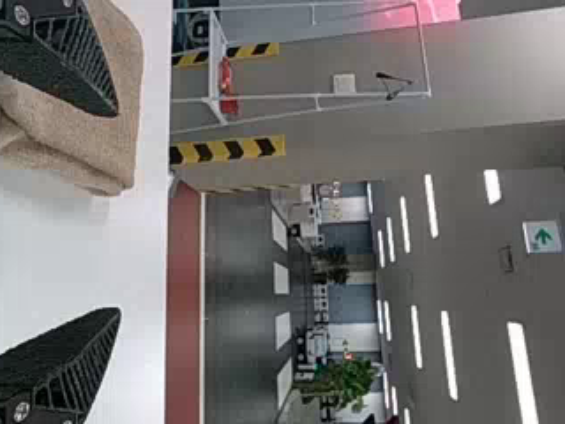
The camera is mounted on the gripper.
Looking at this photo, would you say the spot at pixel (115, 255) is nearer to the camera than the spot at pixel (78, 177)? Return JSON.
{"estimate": false}
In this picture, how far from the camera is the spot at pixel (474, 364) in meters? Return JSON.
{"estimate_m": 4.77}
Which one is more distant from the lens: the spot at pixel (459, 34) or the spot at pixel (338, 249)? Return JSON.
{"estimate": "spot at pixel (338, 249)"}
